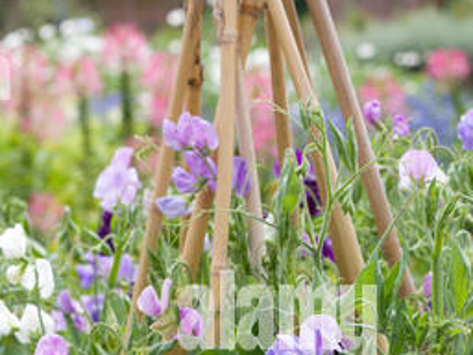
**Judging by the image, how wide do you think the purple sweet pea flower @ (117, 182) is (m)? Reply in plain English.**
The width of the purple sweet pea flower @ (117, 182) is 0.04 metres.

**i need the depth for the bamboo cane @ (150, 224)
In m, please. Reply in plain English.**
The camera sees the bamboo cane @ (150, 224) at a depth of 1.61 metres.

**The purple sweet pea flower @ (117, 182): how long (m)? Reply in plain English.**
The longest side of the purple sweet pea flower @ (117, 182) is approximately 0.07 metres.

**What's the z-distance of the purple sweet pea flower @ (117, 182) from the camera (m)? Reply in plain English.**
Along the camera's viewing axis, the purple sweet pea flower @ (117, 182) is 1.71 metres out.

